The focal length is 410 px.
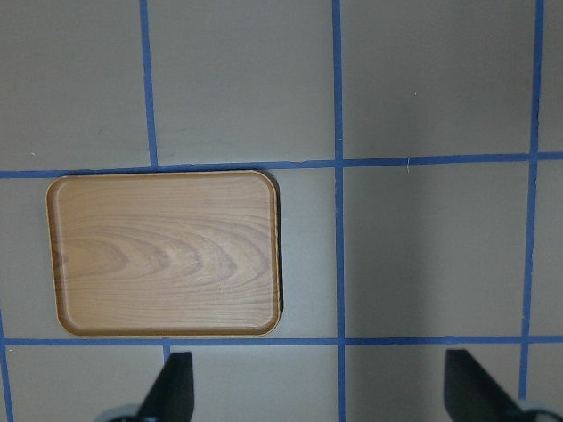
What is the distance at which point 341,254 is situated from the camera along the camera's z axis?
54.2cm

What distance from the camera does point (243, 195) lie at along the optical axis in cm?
53.9

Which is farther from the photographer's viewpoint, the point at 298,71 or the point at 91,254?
the point at 91,254

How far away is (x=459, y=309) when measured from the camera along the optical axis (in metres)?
0.54

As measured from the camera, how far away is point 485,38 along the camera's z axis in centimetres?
49.7

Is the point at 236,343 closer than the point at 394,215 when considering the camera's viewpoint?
No

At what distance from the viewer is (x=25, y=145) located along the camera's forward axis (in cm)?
55.3

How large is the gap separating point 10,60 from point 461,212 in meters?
0.62

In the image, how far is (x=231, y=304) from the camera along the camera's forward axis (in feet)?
1.83

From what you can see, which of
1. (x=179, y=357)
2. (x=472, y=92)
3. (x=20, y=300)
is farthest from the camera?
(x=20, y=300)

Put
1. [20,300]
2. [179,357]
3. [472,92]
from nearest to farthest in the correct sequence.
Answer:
[179,357] → [472,92] → [20,300]

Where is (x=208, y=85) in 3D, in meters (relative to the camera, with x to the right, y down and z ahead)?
(-0.094, -0.161, 0.527)

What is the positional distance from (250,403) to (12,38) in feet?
1.92

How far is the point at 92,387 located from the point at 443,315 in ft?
1.64

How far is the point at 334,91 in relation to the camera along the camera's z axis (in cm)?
51.7

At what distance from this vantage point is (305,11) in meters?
0.51

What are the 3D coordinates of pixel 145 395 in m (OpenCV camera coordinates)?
(-0.193, 0.263, 0.586)

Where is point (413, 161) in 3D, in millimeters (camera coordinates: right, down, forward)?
(168, -63, 521)

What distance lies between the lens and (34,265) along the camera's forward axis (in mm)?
573

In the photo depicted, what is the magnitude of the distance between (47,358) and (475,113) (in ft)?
2.19

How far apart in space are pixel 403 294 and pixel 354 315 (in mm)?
70

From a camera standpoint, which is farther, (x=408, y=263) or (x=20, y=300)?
(x=20, y=300)

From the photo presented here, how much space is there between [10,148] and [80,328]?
264 millimetres
